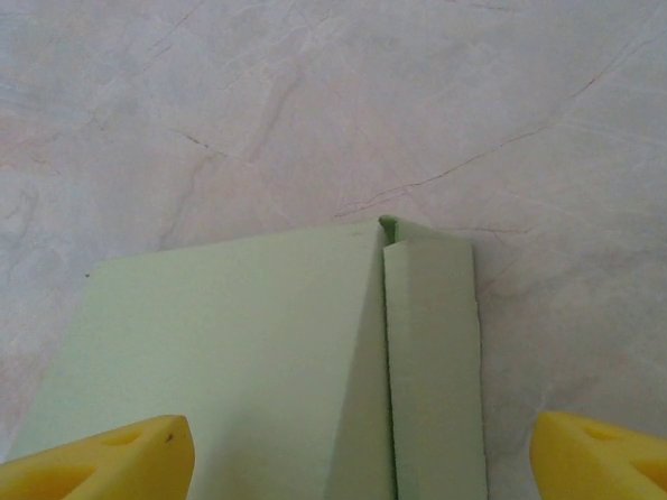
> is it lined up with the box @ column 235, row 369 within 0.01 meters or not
No.
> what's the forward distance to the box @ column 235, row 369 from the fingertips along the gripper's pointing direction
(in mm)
~18 millimeters.
